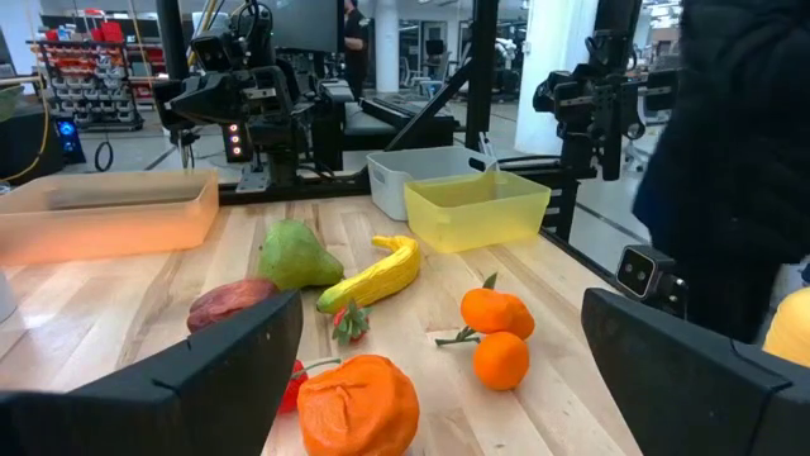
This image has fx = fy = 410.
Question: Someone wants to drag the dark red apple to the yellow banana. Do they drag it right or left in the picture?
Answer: right

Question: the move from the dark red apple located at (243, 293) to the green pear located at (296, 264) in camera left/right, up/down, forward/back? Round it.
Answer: 1 inch to the right, 1 inch up, 3 inches forward

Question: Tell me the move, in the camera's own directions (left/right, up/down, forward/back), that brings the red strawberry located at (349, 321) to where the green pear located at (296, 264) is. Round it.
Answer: 3 inches to the left, 2 inches up, 3 inches forward

